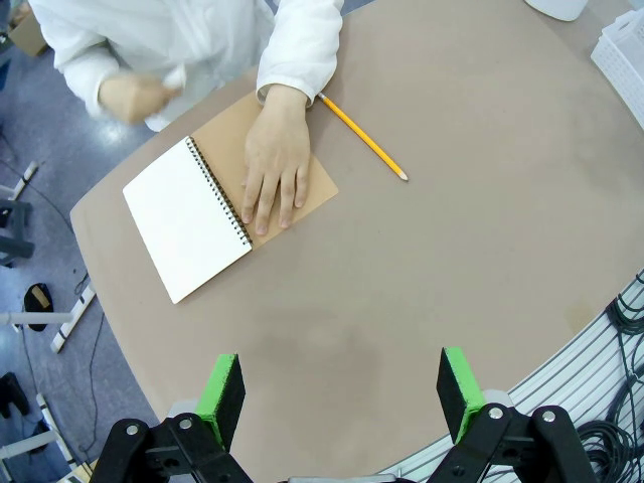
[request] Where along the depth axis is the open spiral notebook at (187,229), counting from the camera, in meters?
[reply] 0.493 m
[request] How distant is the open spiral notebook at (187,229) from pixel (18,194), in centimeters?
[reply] 199.5 cm
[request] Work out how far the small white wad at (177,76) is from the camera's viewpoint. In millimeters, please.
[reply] 522 mm
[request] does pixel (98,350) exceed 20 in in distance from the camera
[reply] yes
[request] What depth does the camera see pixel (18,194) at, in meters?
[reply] 1.623 m
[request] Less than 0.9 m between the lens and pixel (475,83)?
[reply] yes
